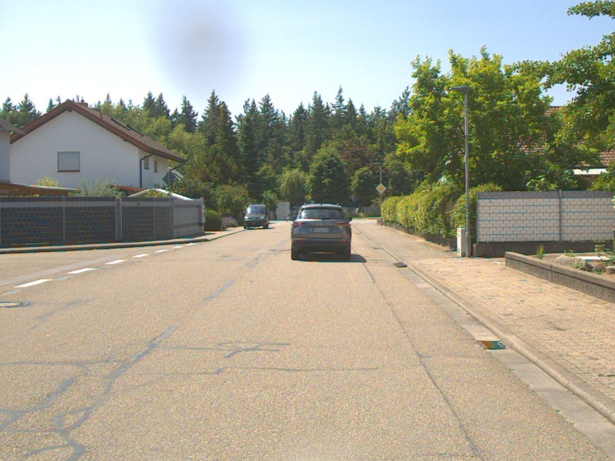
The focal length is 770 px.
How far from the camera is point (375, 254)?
25.1 metres

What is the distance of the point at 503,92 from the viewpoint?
1004 inches

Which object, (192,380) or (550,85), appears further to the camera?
(550,85)

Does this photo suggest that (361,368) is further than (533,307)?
No

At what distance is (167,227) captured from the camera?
125 ft

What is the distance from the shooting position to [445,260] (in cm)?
2134

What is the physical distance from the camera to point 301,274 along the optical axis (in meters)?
17.3

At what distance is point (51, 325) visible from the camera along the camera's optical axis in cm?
1025

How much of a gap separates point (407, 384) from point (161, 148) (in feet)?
174

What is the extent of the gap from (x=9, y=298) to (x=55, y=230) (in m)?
19.5

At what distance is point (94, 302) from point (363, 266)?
348 inches

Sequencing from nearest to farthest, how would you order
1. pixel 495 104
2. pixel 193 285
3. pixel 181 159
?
pixel 193 285
pixel 495 104
pixel 181 159

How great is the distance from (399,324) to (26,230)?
24.9 meters

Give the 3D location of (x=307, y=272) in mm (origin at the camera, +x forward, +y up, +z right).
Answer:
(17839, -935, 6)

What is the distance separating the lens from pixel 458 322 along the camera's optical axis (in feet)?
33.5

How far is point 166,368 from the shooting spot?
7477 millimetres

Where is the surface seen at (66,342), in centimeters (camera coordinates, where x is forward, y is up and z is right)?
(893, -121, -274)

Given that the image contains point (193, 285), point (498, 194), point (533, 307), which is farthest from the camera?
point (498, 194)

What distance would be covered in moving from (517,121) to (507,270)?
10634mm

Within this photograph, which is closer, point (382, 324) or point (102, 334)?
point (102, 334)

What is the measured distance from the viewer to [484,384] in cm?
660

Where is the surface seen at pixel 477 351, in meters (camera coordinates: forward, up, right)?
(8.22, -1.24, 1.82)

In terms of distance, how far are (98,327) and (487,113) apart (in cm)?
1766
